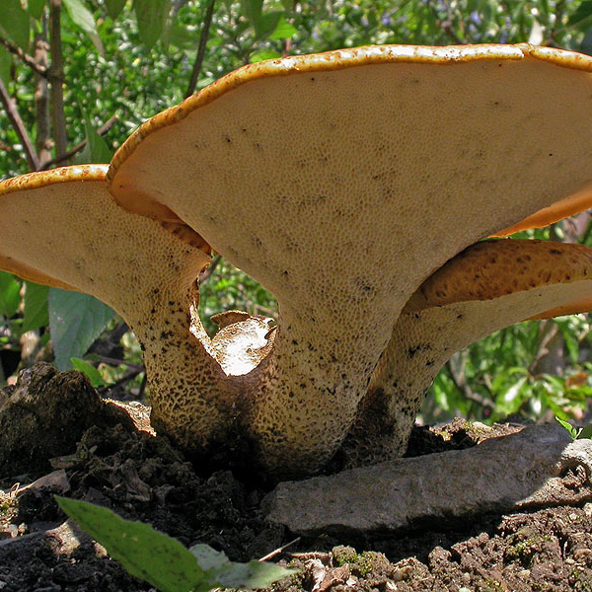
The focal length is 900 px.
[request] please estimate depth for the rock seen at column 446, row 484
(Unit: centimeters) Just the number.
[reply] 41.0
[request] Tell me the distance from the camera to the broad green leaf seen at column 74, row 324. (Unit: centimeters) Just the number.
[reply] 48.5
